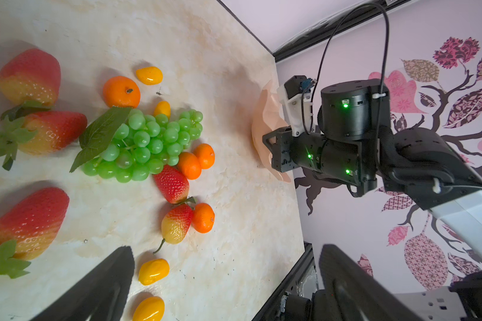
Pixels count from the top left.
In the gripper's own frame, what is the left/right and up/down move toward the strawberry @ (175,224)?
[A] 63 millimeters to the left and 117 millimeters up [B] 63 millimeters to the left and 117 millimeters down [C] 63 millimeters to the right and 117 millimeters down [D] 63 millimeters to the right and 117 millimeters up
[B] 63 millimeters to the left and 117 millimeters down

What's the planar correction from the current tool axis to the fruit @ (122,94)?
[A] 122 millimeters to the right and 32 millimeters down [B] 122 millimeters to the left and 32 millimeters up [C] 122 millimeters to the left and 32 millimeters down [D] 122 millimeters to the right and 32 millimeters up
[B] 122 millimeters to the left and 32 millimeters up

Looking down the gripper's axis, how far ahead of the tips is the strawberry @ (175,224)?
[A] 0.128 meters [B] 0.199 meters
[A] 0.128 meters

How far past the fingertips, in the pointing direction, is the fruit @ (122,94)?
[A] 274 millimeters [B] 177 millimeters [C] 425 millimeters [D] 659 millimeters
[B] 177 millimeters

